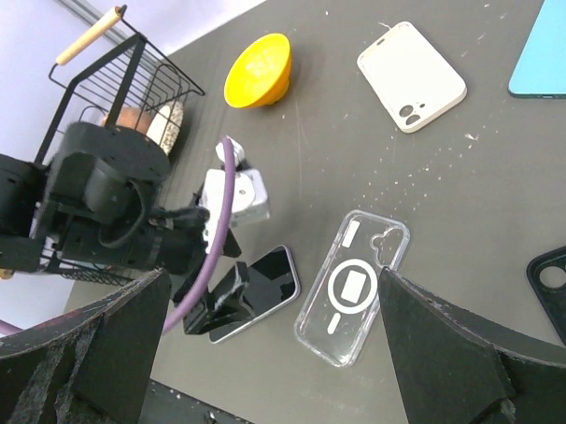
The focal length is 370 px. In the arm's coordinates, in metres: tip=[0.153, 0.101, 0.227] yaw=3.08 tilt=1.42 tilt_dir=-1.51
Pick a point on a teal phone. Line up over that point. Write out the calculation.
Teal phone: pixel (547, 72)
Spot straight below the gripper: (438, 353)
Gap right in the image ≈ 0.145 m
Gap up in the image ≈ 0.223 m
Image right, in the arm's axes = (cos(yaw), sin(yaw)) = (cos(3.08), sin(3.08)) = (-0.998, 0.062)
Image up, in the arm's axes = (-sin(yaw), cos(yaw)) = (-0.062, -0.998)
Move = gap right · image right + gap up · image up = 0.145 · (-0.998, 0.062) + 0.223 · (-0.062, -0.998) = (-0.159, -0.214) m
Goal = tip + move = (0.153, 0.101) + (-0.159, -0.214) = (-0.006, -0.113) m
Length of the move = √((-0.159)² + (-0.214)²) = 0.267 m
Lined up already (within 0.02 m)? 0.267 ≥ 0.02, so no
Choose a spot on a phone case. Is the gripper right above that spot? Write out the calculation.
Phone case: pixel (340, 310)
Spot straight below the gripper: (438, 353)
Gap right in the image ≈ -0.088 m
Gap up in the image ≈ 0.051 m
Image right, in the arm's axes = (cos(yaw), sin(yaw)) = (cos(3.08), sin(3.08)) = (-0.998, 0.062)
Image up, in the arm's axes = (-sin(yaw), cos(yaw)) = (-0.062, -0.998)
Move = gap right · image right + gap up · image up = -0.088 · (-0.998, 0.062) + 0.051 · (-0.062, -0.998) = (0.085, -0.056) m
Goal = tip + move = (0.153, 0.101) + (0.085, -0.056) = (0.238, 0.045) m
Length of the move = √(0.085² + (-0.056)²) = 0.102 m
Lined up (within 0.02 m)? 0.102 ≥ 0.02, so no
